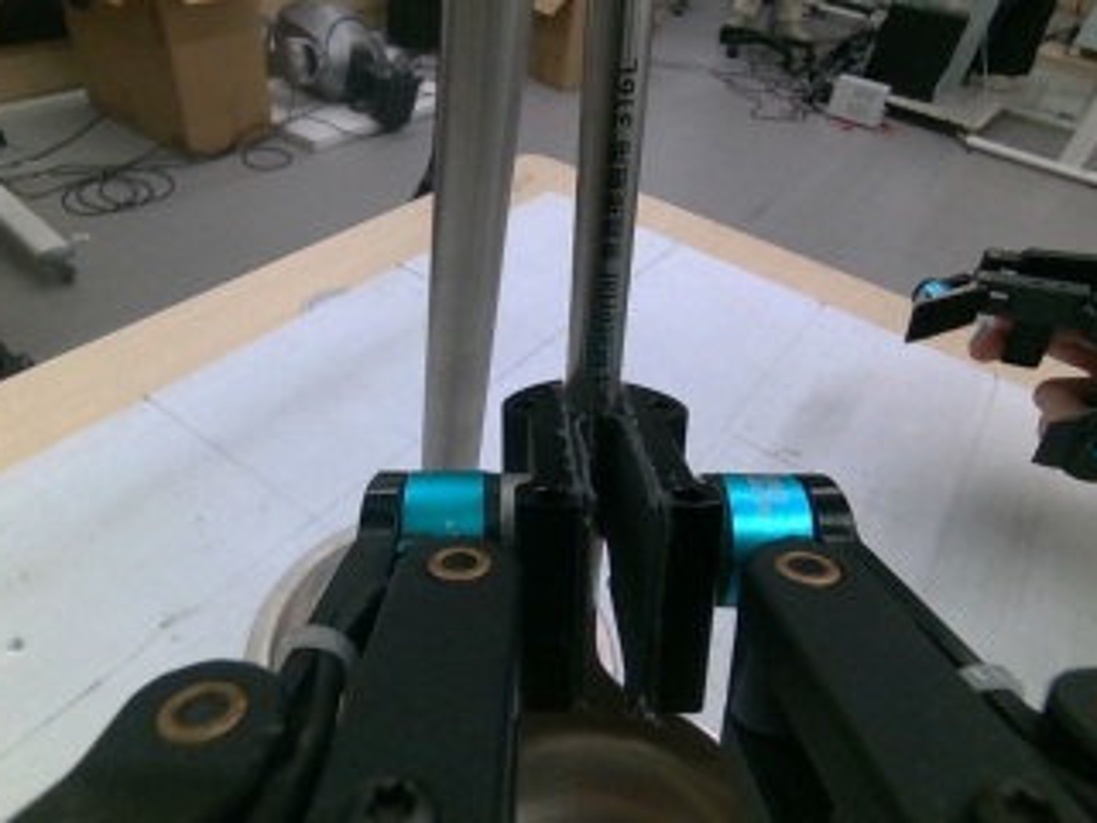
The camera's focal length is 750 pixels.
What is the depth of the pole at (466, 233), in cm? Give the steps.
Physical span ≈ 1.7 cm
Edges: (432, 231), (504, 236)
Apparent span = sqrt((504 - 432)^2 + (236 - 231)^2) = 72 px
Depth = focal length * physical span / apparent span = 750 * 1.7 / 72 = 17.7 cm
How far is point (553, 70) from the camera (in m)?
2.760
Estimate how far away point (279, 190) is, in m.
1.986
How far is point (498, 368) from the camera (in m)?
0.458
